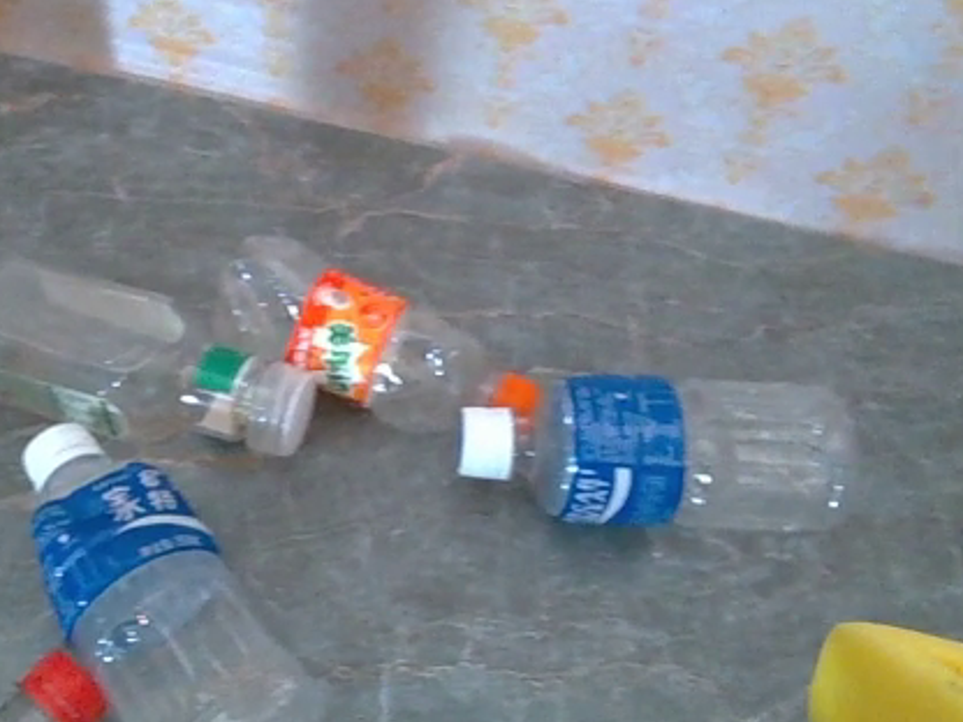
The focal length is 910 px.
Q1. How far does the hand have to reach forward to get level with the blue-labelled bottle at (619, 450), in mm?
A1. Roughly 233 millimeters

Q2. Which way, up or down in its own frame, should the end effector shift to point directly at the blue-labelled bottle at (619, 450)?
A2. Down

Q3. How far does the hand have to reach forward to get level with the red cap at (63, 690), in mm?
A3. Roughly 158 millimeters

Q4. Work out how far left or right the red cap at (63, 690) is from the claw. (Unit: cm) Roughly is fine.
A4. Left by 10 centimeters

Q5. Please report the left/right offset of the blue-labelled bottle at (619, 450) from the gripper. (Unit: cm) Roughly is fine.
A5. Right by 10 centimeters

